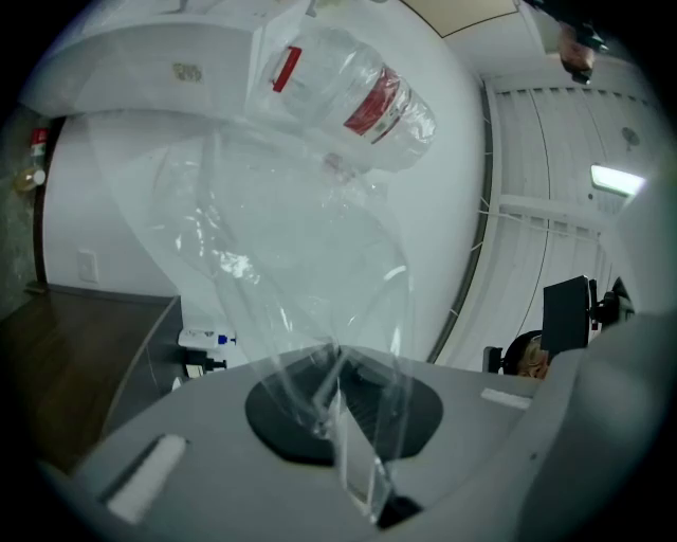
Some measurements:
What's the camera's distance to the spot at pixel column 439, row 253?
38.0in
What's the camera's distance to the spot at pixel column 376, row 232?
26.7in
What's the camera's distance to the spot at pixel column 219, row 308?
16.0in
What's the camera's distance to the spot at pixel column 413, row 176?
26.1in
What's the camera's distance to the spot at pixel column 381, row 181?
22.9in
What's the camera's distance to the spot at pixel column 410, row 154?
14.6in
